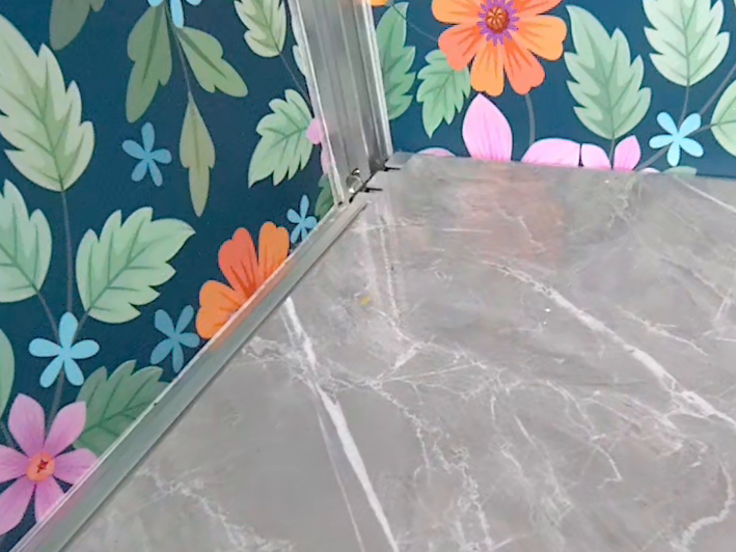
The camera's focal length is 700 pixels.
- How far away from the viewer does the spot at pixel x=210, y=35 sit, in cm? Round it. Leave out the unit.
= 43
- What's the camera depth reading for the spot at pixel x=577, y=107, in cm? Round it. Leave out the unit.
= 46
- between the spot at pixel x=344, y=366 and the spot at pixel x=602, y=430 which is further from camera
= spot at pixel x=344, y=366
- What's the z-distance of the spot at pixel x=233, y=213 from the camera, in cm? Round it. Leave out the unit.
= 46
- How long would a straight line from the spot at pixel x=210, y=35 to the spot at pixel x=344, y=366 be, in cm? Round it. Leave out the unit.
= 21
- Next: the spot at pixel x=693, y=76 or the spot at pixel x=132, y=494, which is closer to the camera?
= spot at pixel x=132, y=494
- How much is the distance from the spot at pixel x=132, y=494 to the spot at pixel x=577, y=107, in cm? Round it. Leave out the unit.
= 34
